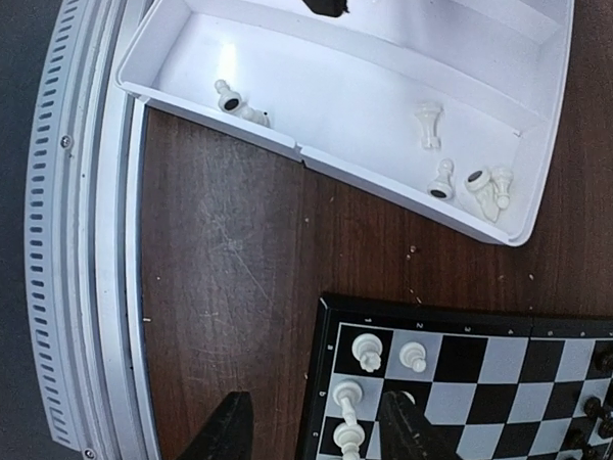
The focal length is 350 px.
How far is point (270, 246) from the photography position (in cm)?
21.8

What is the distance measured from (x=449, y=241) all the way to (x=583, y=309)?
5.08 inches

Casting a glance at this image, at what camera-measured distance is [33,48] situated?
23.5 cm

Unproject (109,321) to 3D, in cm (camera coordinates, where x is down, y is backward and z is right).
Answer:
(6.9, -22.8, -14.9)

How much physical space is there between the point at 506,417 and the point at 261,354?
17.6 centimetres

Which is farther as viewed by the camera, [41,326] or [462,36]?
[41,326]

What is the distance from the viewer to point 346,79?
21.0 cm

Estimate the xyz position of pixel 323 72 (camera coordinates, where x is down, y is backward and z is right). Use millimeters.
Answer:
(-103, -211, 11)

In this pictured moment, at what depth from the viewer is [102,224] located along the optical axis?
22.8 cm

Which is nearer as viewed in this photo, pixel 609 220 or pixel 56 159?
pixel 609 220

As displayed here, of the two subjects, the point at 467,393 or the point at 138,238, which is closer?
the point at 467,393

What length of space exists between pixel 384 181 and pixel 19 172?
30.5cm

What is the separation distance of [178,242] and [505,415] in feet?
0.83

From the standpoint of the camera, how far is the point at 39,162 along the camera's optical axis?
23.2 centimetres

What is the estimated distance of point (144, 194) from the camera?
22.6 cm

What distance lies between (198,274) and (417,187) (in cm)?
15.2

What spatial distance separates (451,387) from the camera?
191mm

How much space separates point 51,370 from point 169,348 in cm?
13.5

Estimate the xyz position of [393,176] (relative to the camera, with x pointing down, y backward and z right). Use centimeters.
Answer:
(-3.3, -20.7, 5.4)

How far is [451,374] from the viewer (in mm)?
192

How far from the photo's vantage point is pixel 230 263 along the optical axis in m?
0.22
